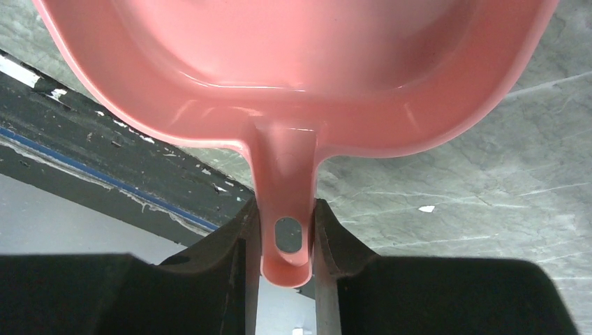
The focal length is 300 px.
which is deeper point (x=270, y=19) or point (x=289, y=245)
point (x=289, y=245)
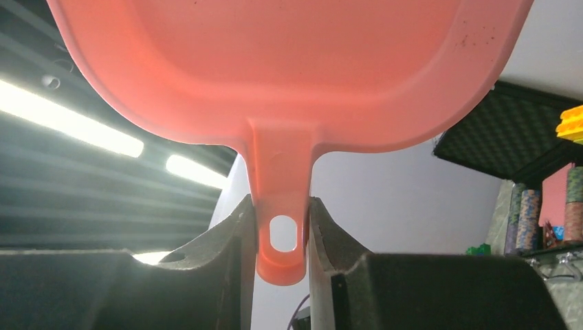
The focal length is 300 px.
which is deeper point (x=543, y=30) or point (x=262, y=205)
point (x=543, y=30)
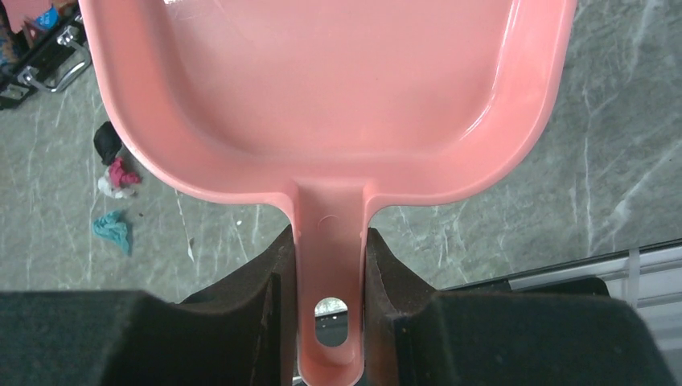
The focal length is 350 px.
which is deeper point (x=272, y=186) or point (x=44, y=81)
point (x=44, y=81)
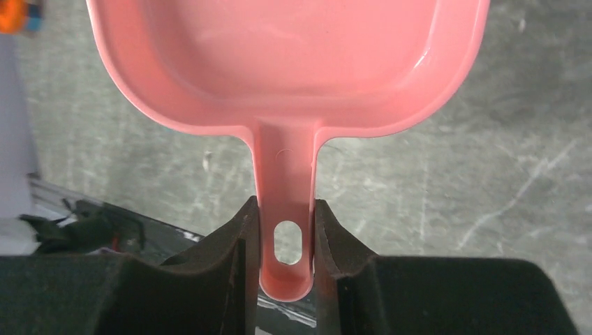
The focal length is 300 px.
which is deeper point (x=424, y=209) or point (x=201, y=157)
point (x=201, y=157)
